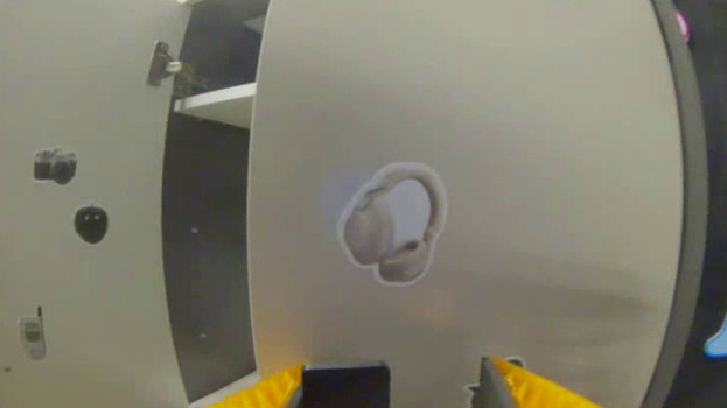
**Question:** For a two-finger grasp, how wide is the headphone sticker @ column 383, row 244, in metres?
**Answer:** 0.041

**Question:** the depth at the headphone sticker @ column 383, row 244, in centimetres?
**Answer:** 15.1

